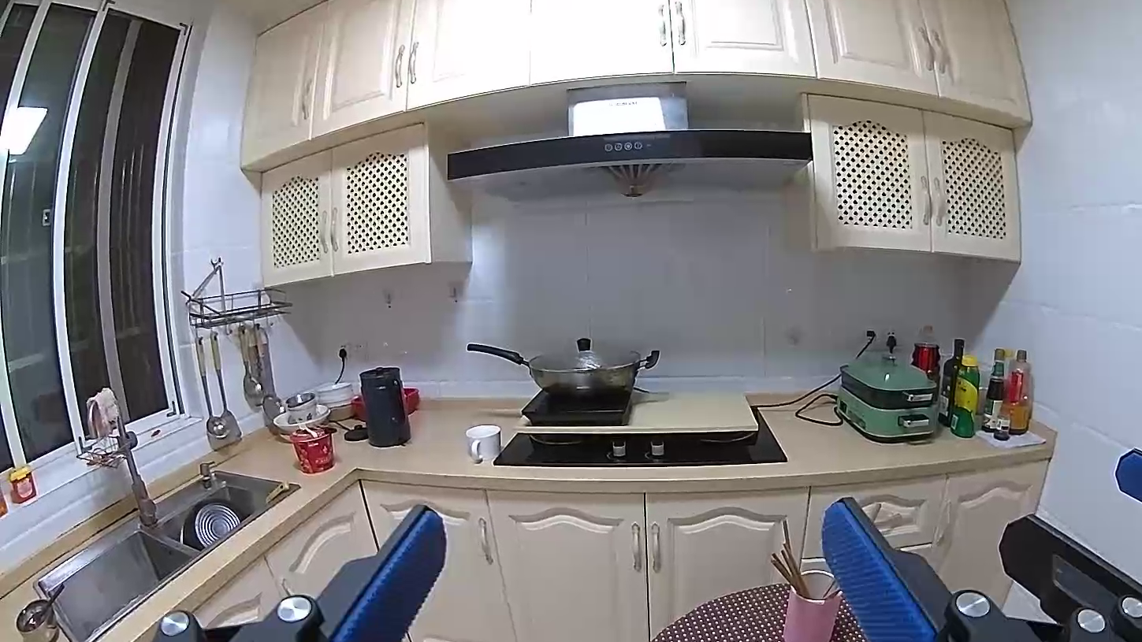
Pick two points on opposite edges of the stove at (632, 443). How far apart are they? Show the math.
Actual size ≈ 75.9 cm
Opposite edges: (501, 452), (773, 435)
Apparent size = √((773 - 501)² + (452 - 435)²) = 273 px
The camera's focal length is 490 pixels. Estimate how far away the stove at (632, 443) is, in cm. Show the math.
Depth = focal length × actual size / apparent size = 490 × 75.9 / 273 = 136.2 cm
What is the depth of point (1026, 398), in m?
1.127
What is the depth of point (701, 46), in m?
1.021
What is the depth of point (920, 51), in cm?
95.5
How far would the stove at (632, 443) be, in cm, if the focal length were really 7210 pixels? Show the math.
Depth = focal length × actual size / apparent size = 7210 × 75.9 / 273 = 2004.5 cm
